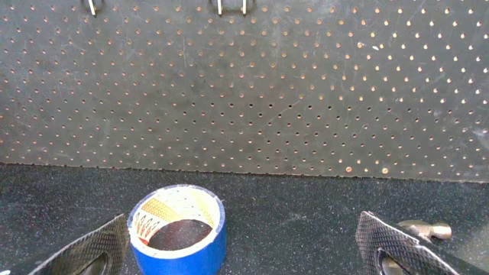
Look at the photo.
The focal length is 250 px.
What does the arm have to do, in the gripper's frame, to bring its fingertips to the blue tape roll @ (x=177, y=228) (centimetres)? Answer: It's 7.5 centimetres left, 14.5 centimetres down and 12.3 centimetres forward.
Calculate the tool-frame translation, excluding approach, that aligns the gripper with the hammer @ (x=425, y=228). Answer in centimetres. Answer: The in-plane displacement from the gripper axis to the hammer @ (x=425, y=228) amounts to 19.6 centimetres right and 13.9 centimetres down.
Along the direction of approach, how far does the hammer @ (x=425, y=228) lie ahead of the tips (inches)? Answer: The hammer @ (x=425, y=228) is 4.8 inches ahead.
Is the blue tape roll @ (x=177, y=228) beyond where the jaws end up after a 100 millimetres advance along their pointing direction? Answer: Yes
